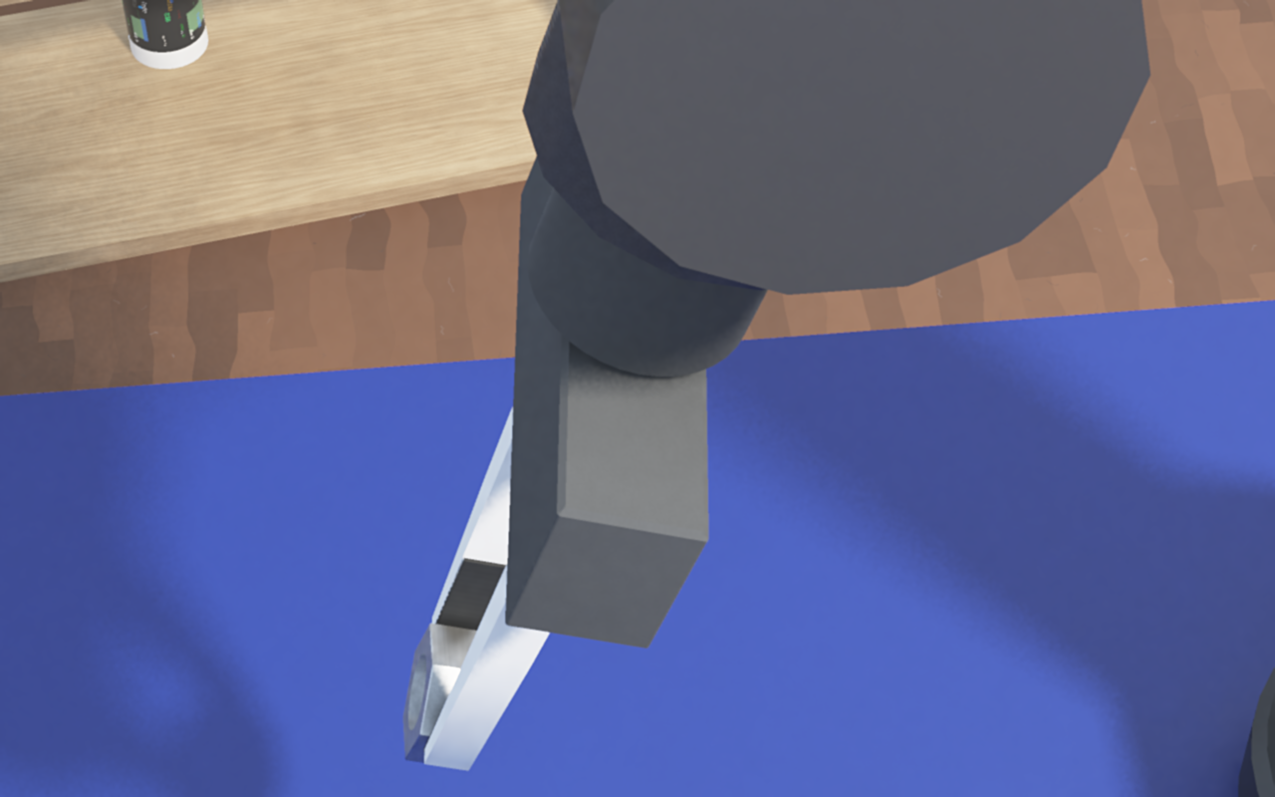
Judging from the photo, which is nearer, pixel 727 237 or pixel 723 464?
pixel 727 237

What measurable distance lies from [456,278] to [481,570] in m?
1.143

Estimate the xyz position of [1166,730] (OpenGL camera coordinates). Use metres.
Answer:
(0.165, -0.103, -0.888)

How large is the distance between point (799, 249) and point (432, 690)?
254mm

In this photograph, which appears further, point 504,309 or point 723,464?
point 504,309

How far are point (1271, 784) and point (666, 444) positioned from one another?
0.309 meters

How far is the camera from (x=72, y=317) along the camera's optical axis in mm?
1858

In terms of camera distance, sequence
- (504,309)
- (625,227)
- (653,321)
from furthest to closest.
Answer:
(504,309) → (653,321) → (625,227)

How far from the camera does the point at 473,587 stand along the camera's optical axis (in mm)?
751

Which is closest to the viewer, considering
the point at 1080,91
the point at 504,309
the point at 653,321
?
the point at 1080,91

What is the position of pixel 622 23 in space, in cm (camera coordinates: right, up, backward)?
(-0.3, 6.3, -48.2)

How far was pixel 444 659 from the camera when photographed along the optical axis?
0.747 m

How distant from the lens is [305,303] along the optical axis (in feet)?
6.116

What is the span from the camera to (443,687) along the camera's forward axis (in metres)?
0.745

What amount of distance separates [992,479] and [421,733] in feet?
0.923

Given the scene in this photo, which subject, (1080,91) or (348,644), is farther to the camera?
(348,644)

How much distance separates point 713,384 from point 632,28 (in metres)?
0.506

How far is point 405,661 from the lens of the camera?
908mm

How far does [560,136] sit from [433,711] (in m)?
0.230

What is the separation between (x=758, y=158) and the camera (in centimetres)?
50.9

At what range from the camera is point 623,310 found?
595mm

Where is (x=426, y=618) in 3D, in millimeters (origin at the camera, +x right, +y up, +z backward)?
(-68, -71, -920)

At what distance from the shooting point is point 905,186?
1.700ft
